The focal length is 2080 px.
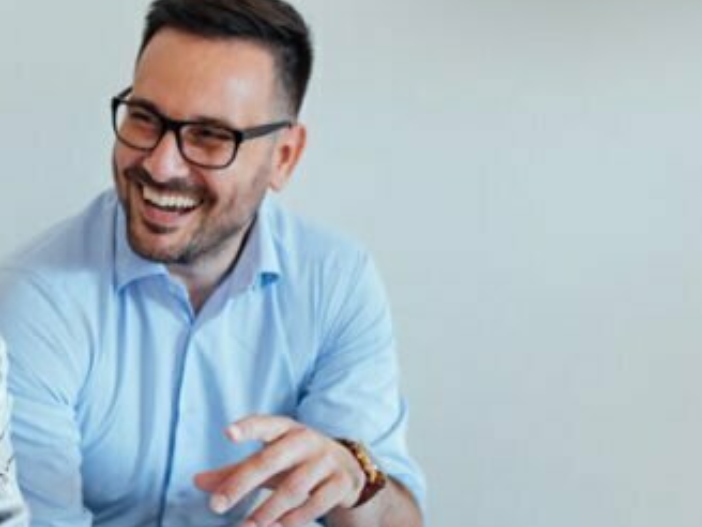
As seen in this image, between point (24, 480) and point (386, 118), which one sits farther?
point (386, 118)

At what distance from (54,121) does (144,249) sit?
89cm

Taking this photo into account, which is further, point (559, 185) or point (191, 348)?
point (559, 185)

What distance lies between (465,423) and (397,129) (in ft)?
1.57

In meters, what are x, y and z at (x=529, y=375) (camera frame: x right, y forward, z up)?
(0.28, 3.35, -0.18)

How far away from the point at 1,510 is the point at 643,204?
6.73 ft

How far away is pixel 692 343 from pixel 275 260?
0.94 m

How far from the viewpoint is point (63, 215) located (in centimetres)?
340

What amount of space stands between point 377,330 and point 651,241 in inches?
30.8

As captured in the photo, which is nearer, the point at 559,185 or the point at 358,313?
the point at 358,313

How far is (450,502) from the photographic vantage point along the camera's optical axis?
3.36m

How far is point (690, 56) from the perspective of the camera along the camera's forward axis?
10.9ft

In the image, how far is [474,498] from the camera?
11.0 feet

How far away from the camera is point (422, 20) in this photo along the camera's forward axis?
11.0 feet

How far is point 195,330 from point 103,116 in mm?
863

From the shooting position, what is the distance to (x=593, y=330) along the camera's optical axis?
11.0ft

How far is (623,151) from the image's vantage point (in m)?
3.32

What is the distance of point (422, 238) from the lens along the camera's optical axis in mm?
3357

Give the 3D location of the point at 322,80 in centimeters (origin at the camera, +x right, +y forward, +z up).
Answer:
(-5, 335, 29)

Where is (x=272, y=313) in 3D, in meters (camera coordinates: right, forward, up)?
(-0.10, 2.66, -0.06)

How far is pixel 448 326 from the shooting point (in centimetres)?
335
